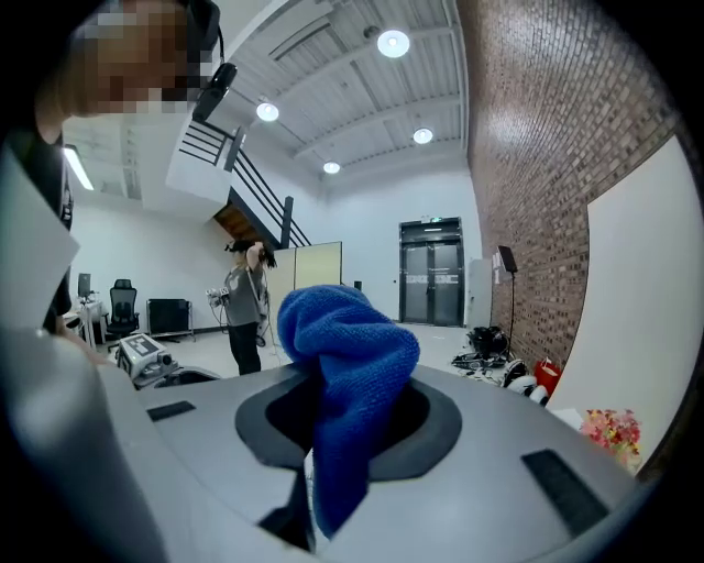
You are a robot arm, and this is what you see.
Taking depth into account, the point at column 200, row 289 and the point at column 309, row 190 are 5.00m apart.
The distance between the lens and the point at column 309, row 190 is 5.92m.
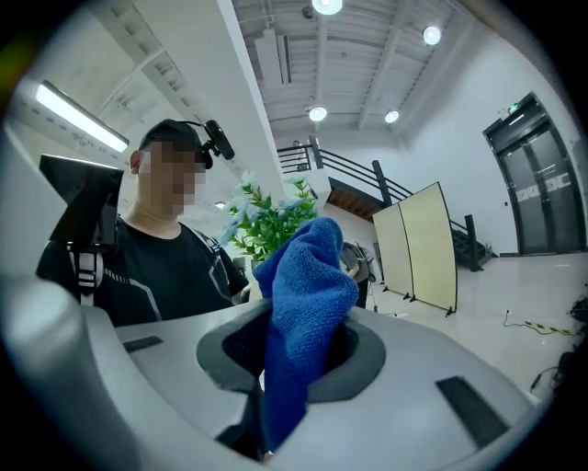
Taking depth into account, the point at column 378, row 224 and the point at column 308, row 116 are 4.69m apart.
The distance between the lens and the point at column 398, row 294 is 2.36m.
